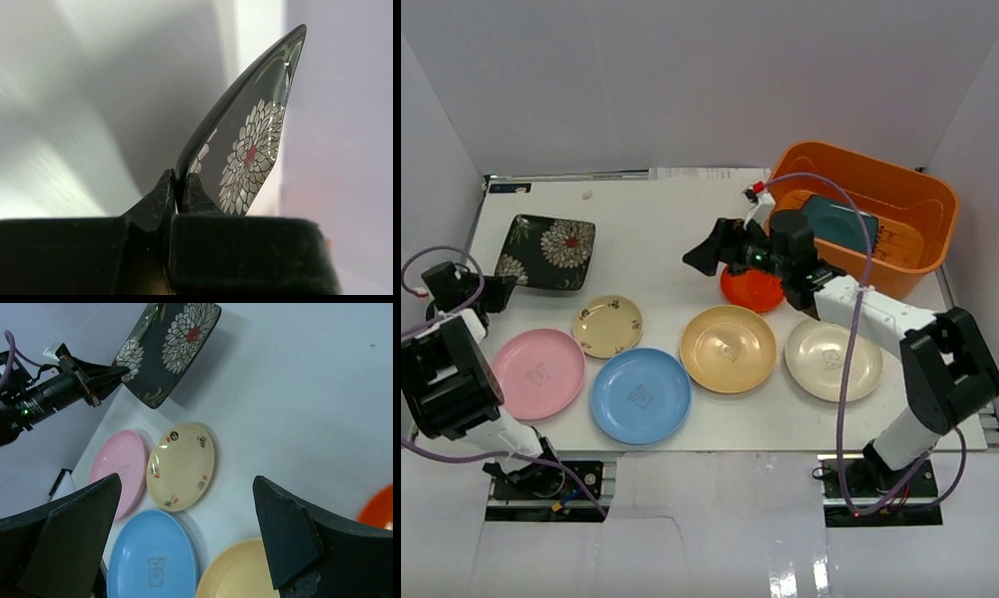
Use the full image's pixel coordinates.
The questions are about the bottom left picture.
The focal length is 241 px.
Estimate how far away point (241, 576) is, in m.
0.29
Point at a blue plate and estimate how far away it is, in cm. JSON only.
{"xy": [153, 561], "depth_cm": 39.1}
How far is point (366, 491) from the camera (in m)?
0.24
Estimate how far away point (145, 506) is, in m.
0.45
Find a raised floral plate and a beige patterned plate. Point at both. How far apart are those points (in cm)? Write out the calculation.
Raised floral plate: at (172, 346), depth ≈ 41.7 cm
Beige patterned plate: at (181, 466), depth ≈ 41.4 cm
Offset across the image ≈ 20.9 cm
Depth offset = 41.7 − 41.4 = 0.3 cm
Distance = √(offset across the image² + depth offset²) = √(20.9² + 0.3²) = 20.9 cm
